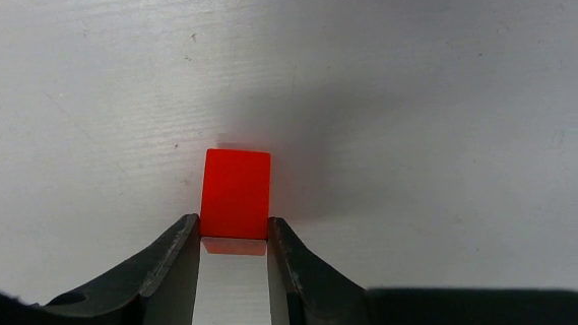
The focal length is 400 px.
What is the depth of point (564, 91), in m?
0.143
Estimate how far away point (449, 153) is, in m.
0.156
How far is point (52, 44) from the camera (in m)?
0.150
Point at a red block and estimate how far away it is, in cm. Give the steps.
Position in the image: (236, 192)
Opposite edges: (233, 237), (237, 149)
Size in the image = sqrt((237 - 233)^2 + (237 - 149)^2) = 88 px
Actual size ≈ 3.3 cm
Distance from the camera = focal length * actual size / size in the image = 400 * 3.3 / 88 = 15.0 cm
